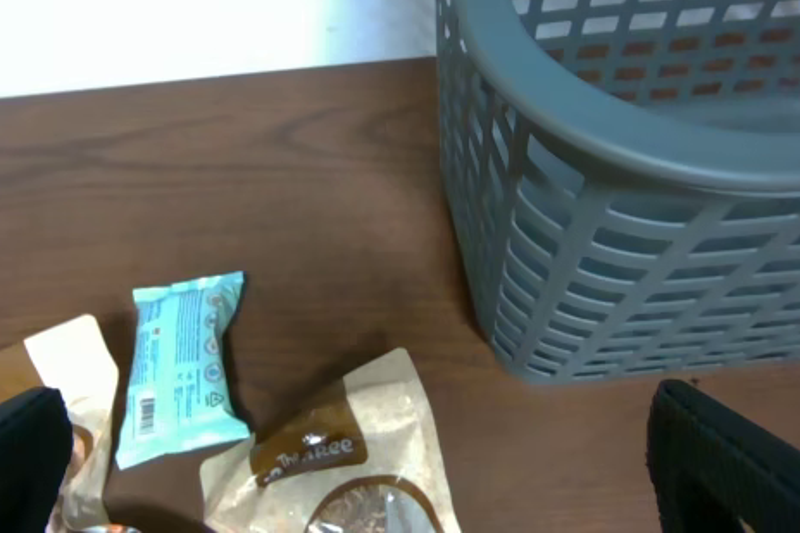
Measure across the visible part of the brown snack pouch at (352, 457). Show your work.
True span ≈ 15.0 cm
Edge pixels: (203, 494), (436, 438)
Apparent span = √((436 − 203)² + (494 − 438)²) = 240 px
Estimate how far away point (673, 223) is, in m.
0.19
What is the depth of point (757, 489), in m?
0.06
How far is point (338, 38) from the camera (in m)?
0.58
